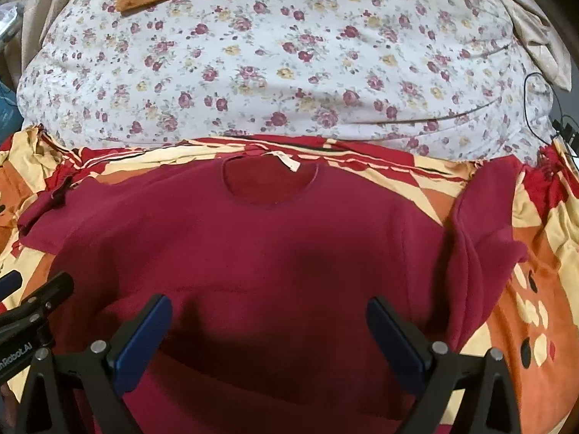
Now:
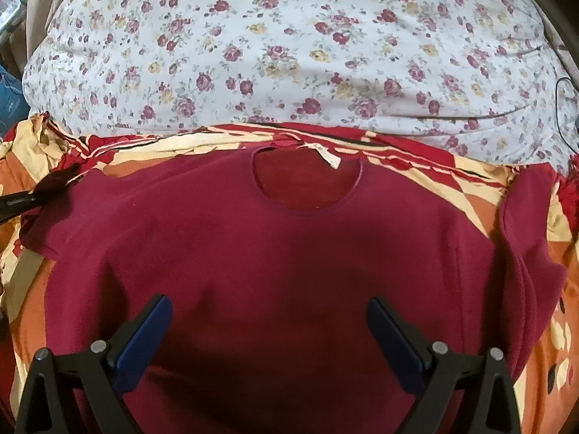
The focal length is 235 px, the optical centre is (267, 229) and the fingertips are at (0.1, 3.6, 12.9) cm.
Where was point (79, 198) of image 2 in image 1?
[75, 202]
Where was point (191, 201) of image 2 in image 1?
[172, 200]
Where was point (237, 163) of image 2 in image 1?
[211, 170]
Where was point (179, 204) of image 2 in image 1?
[162, 203]
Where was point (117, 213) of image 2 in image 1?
[110, 214]
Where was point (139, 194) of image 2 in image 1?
[129, 198]
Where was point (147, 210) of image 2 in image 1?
[136, 211]
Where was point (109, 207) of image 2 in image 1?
[103, 209]
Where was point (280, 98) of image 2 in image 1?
[251, 113]
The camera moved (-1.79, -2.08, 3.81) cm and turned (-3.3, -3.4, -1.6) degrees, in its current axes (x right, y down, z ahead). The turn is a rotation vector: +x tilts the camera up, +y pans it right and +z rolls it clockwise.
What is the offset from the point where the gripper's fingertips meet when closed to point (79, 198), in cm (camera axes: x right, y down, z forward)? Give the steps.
Same point in image 1: (75, 202)
Lens distortion: too large to triangulate
Depth ~ 20.8 cm
Right of the camera ~ -22.1 cm
Down from the camera ~ -3.6 cm
From the fingertips = (right, down, depth) - fingertips = (-22.1, -3.6, 20.8) - (0.1, 3.6, 12.9) = (-22.2, -7.2, 7.9) cm
Between the fingers? no
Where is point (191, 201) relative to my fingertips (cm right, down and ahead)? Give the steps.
Same point in image 1: (172, 200)
Lens distortion: too large to triangulate
Depth ~ 17.9 cm
Right of the camera ~ -6.0 cm
Down from the camera ~ -2.2 cm
From the fingertips = (right, down, depth) - fingertips = (-6.0, -2.2, 17.9) - (0.1, 3.6, 12.9) = (-6.1, -5.8, 5.0) cm
Between the fingers? no
